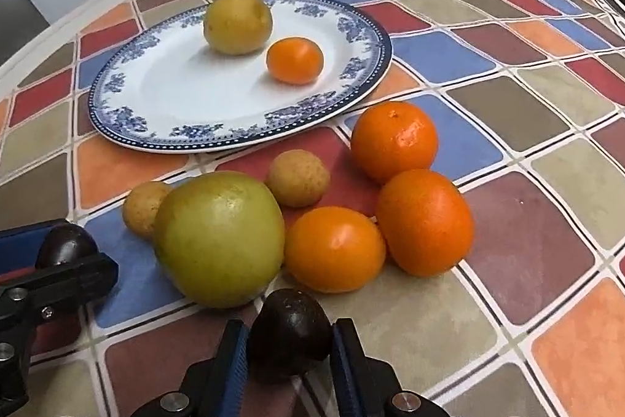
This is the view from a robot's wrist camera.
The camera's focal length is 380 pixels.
If someone at the camera is told to take the leftmost of the two, which do they pick, the small orange near 332,248 or the yellow-green round fruit near 237,20? the yellow-green round fruit
Where would you grab the blue-and-white plate near 165,93, its right or left side, to pull it in toward the middle of the image? right
In the OpenGL convention, where the camera looks down the negative z axis, which object has a z value nearer to zero, the small orange near 332,248 or the yellow-green round fruit near 237,20? the small orange
If the image were rotated 90 degrees clockwise, would the small orange near 332,248 be above or below the yellow-green round fruit near 237,20? below
